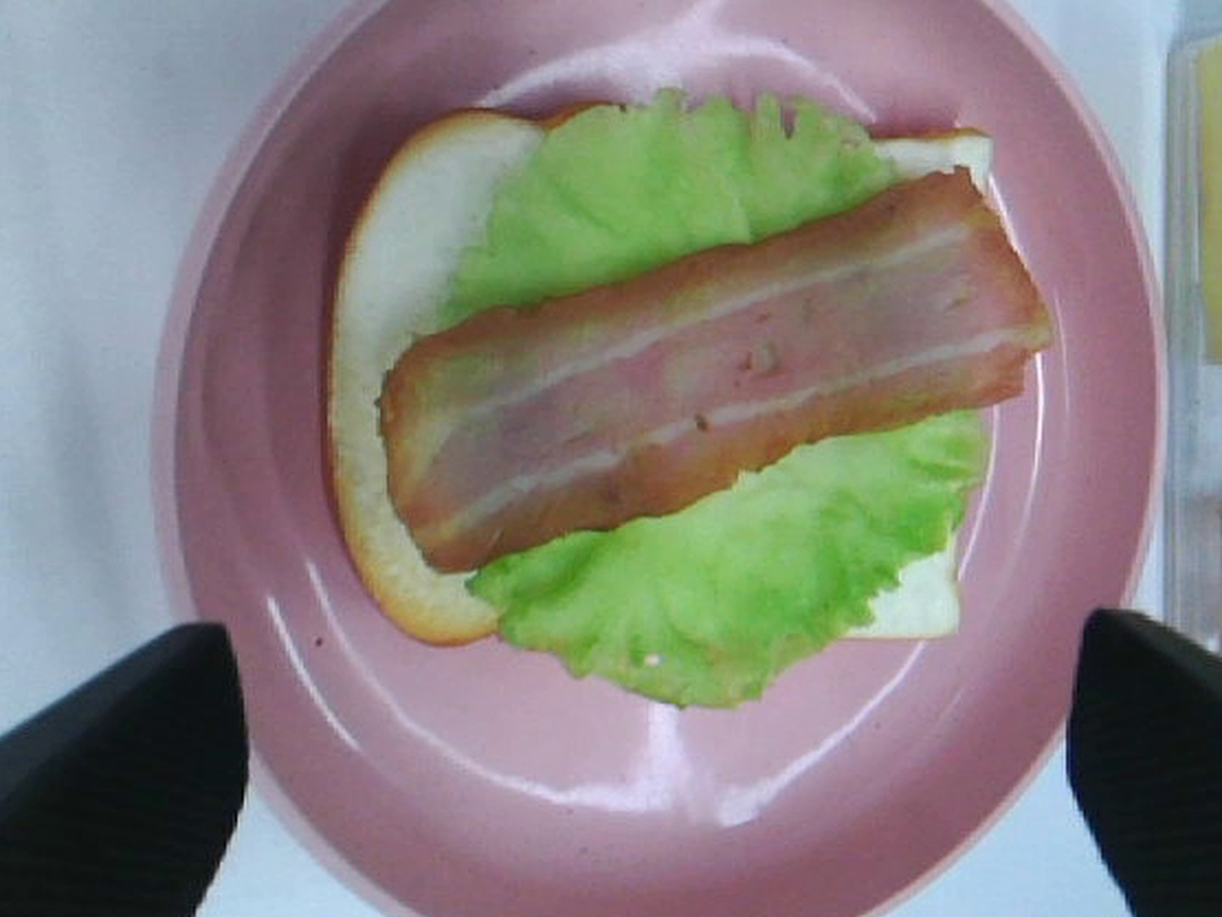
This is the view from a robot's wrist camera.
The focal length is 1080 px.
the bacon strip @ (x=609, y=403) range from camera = 19 centimeters
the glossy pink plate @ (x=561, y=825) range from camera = 23 centimeters
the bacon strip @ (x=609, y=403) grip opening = 4 centimeters
